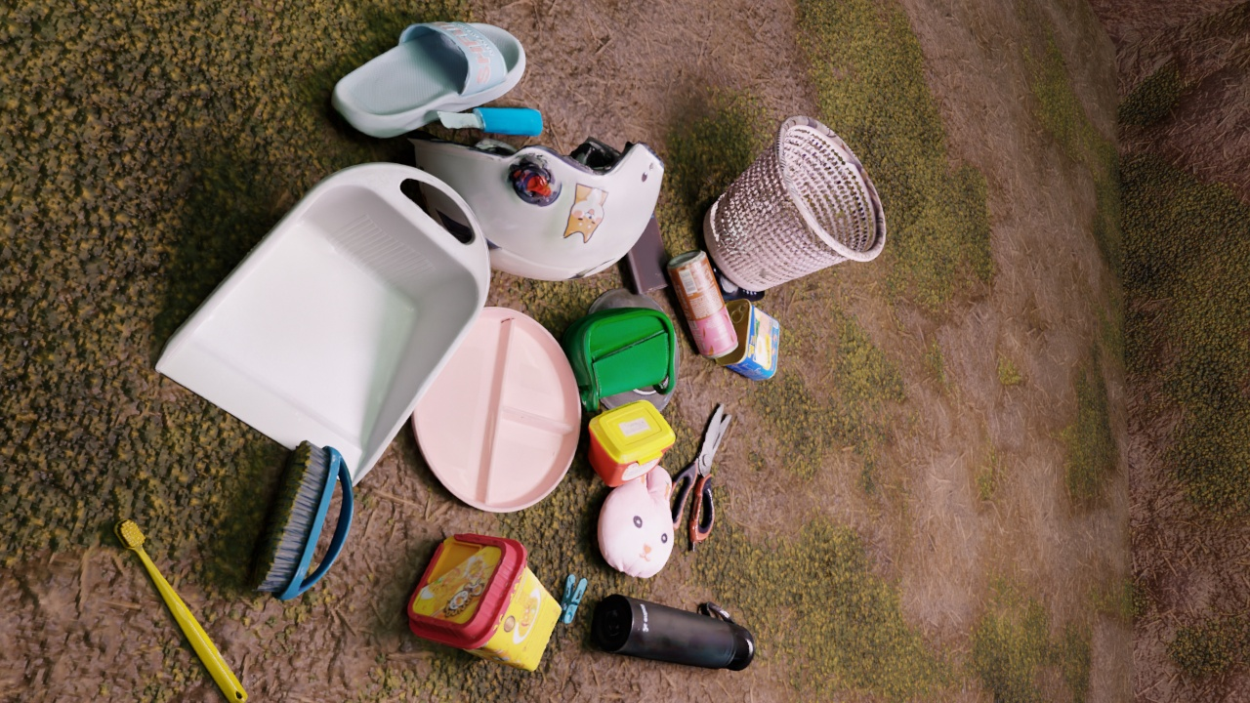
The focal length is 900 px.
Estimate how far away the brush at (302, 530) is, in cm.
82.2
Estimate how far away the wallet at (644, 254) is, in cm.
121.7
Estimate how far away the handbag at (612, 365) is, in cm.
110.6
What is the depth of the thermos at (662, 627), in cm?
113.6
